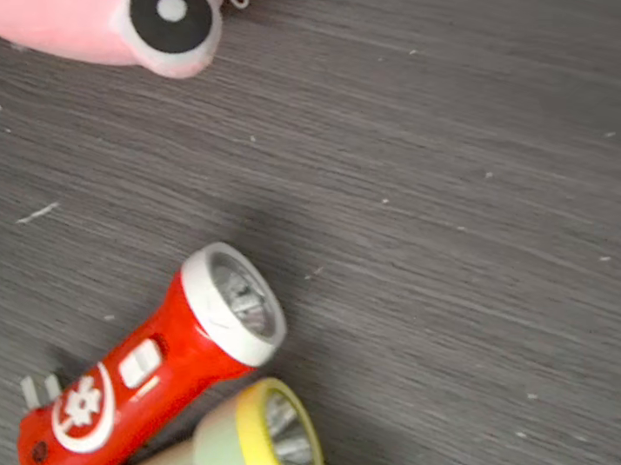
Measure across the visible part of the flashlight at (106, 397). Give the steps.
Physical span ≈ 12.0 cm
Edges: (19, 461), (265, 282)
Span in pixels = √((265 - 19)² + (461 - 282)²) = 304 px
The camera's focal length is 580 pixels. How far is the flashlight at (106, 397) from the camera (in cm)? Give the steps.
Depth = focal length × physical span / span in pixels = 580 × 12.0 / 304 = 22.9 cm
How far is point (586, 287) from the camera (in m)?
0.230
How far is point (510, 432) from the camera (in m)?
0.228
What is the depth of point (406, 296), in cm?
24.4
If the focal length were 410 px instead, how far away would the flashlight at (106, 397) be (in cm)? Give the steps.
Depth = focal length × physical span / span in pixels = 410 × 12.0 / 304 = 16.2 cm
